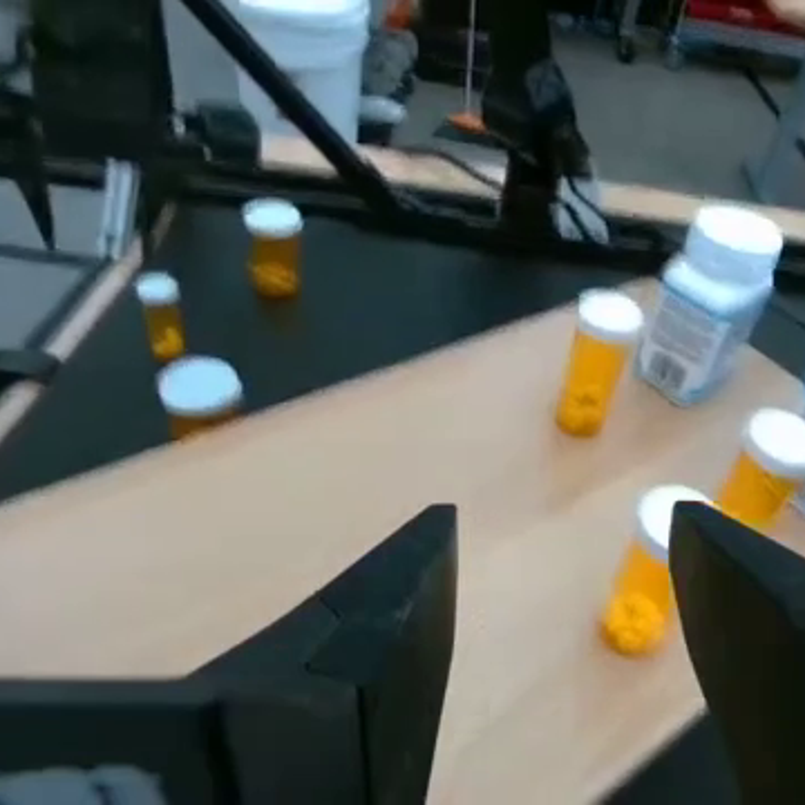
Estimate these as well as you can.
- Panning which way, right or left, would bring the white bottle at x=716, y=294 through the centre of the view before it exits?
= right
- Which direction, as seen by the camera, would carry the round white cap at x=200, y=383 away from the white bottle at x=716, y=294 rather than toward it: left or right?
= left
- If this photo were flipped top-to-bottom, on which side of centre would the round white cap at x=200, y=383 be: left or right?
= left
